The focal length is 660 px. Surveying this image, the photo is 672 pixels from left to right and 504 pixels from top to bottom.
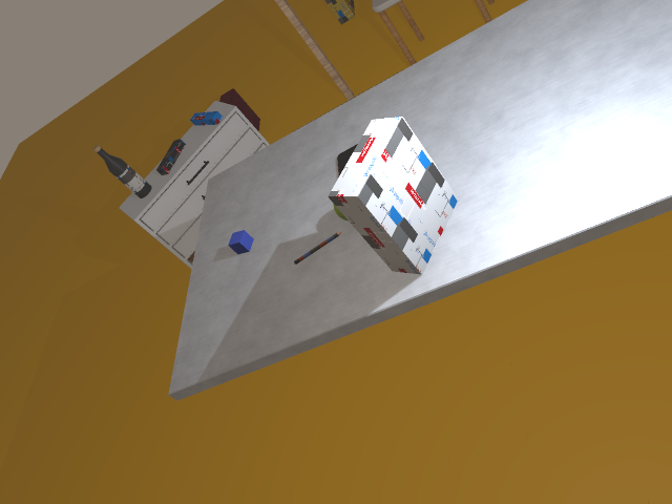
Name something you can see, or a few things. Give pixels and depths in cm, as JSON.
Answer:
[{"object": "cube", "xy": [240, 242], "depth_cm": 140.6}, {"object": "box", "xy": [395, 195], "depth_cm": 103.2}]

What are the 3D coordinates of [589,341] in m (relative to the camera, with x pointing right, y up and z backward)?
(0.723, -0.256, -1.909)

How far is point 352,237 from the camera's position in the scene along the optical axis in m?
1.257

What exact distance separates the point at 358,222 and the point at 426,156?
163 mm

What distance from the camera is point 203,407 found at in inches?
104.59

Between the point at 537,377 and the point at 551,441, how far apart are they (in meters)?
0.200

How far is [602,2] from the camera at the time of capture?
126.3 cm

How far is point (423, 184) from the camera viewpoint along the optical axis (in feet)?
3.552

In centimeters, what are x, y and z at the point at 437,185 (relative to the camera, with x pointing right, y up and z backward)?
(17.0, 11.2, -111.0)

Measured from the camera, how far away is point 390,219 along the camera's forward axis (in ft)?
3.370

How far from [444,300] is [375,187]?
4.469ft

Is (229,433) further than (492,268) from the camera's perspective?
Yes

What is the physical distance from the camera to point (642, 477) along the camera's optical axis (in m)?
1.623

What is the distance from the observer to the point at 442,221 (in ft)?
3.700

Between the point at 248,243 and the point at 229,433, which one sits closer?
the point at 248,243

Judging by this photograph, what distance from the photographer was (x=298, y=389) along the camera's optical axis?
7.957 ft

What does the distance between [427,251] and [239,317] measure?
420 millimetres

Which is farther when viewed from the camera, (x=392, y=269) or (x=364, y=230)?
(x=392, y=269)
